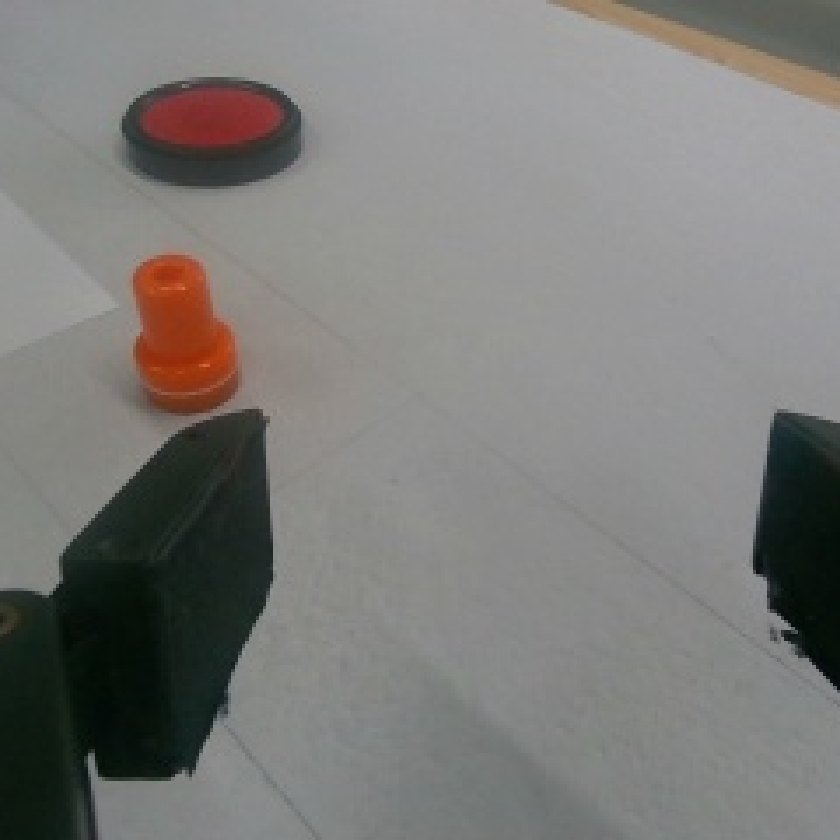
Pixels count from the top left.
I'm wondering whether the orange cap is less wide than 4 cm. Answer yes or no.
yes
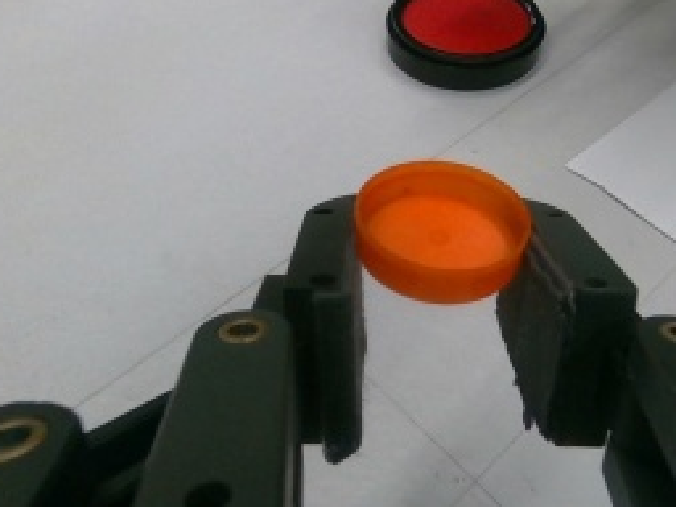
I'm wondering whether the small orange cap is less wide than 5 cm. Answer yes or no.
yes
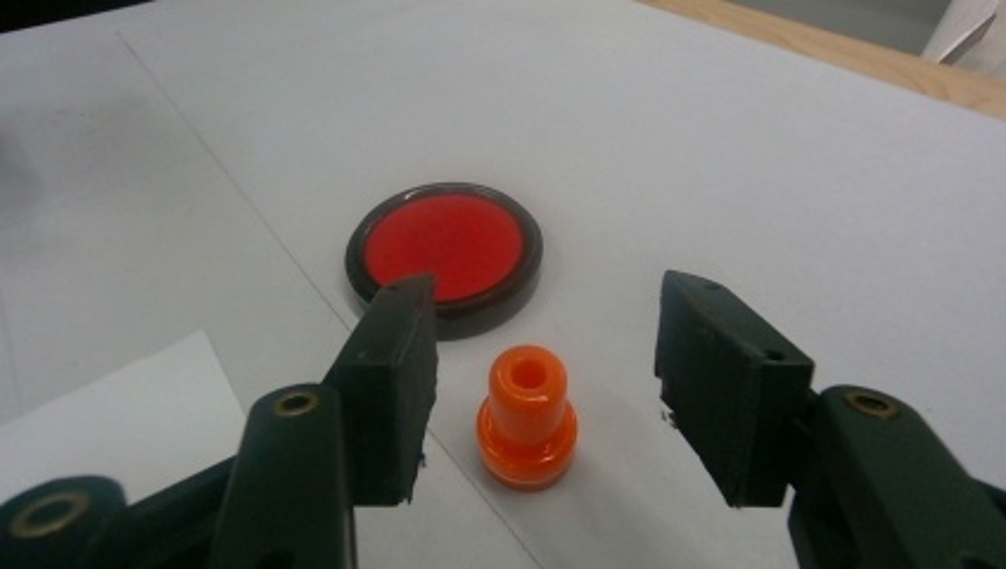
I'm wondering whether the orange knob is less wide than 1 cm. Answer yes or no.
no
